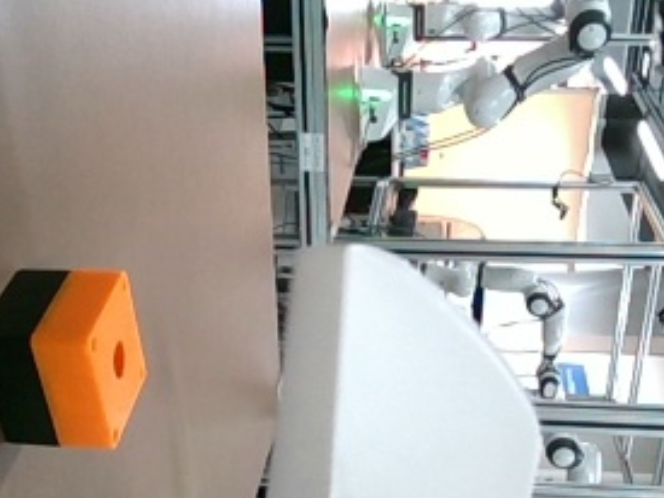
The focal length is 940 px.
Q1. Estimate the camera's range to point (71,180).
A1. 24.8 inches

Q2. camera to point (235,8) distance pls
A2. 44.8 inches

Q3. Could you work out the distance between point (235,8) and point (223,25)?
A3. 2.6 inches

